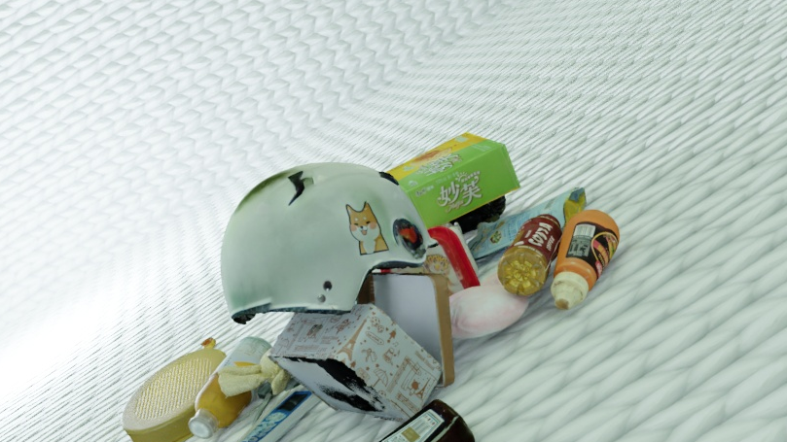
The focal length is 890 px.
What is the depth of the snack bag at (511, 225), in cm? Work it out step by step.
Edge pixels: (469, 248), (585, 197)
Physical span ~ 18.0 cm
Apparent span = sqrt((585 - 469)**2 + (248 - 197)**2) = 127 px
Distance from the camera = focal length * physical span / apparent span = 890 * 18.0 / 127 = 126.1 cm
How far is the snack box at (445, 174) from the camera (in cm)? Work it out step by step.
Edge pixels: (410, 199), (507, 150)
Physical span ~ 16.0 cm
Apparent span = sqrt((507 - 410)**2 + (199 - 150)**2) = 109 px
Distance from the camera = focal length * physical span / apparent span = 890 * 16.0 / 109 = 130.6 cm
